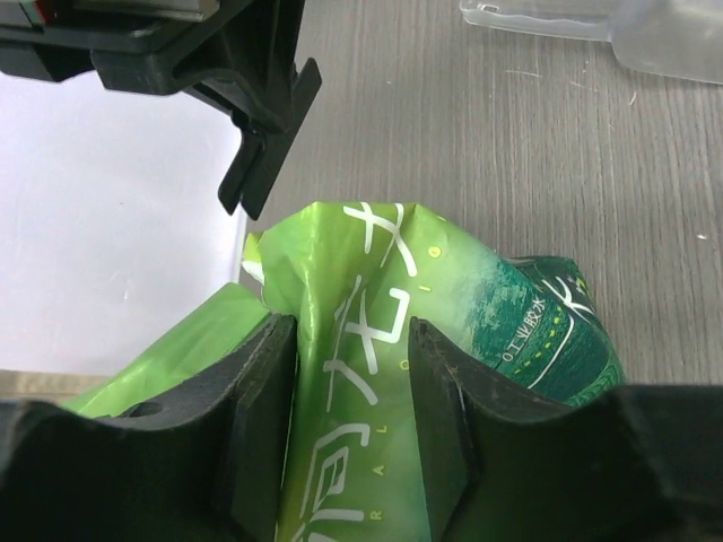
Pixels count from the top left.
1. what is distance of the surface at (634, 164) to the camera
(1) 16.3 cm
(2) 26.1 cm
2
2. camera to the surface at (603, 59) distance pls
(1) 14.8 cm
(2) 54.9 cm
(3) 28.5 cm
3
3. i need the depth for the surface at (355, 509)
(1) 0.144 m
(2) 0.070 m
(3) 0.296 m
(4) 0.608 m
1
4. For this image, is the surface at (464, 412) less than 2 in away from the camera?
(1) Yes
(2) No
2
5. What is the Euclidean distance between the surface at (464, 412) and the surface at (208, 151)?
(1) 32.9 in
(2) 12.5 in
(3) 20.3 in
3
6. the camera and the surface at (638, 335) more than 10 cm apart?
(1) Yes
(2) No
1
